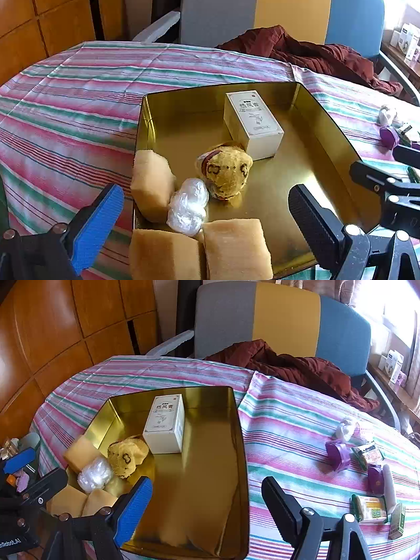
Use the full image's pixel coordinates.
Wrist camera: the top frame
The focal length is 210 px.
Query: What would the white box at [253, 121] measure tip to tip (inches)? Just the number.
Result: 4.5
Query: Estimate the distance that separates the gold tray at [325, 121] and the yellow plush toy at [227, 170]. In inches, please. Just the number.
Result: 7.3
Query: Which sits further from the lens, the gold tray at [325, 121] or the yellow plush toy at [227, 170]?
Result: gold tray
